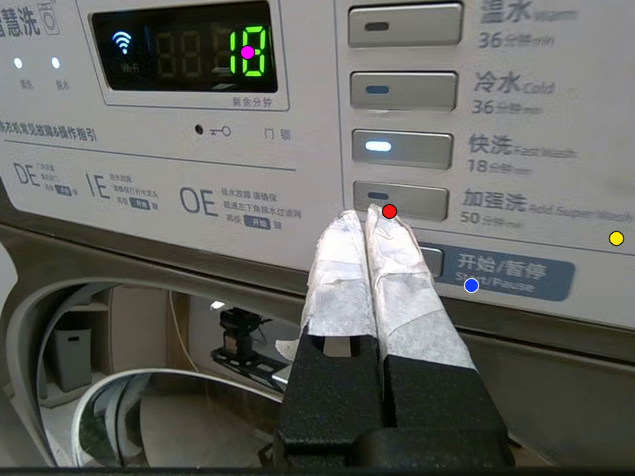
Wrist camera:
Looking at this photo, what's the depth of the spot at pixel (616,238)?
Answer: 11.3 cm
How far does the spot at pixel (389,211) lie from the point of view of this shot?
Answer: 13.5 cm
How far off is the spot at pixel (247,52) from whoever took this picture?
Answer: 13.6 cm
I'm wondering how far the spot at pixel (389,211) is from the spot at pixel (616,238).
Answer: 6.3 cm
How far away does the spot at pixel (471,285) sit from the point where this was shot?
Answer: 13.9 cm
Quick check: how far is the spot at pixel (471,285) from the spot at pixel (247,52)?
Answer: 10.5 cm
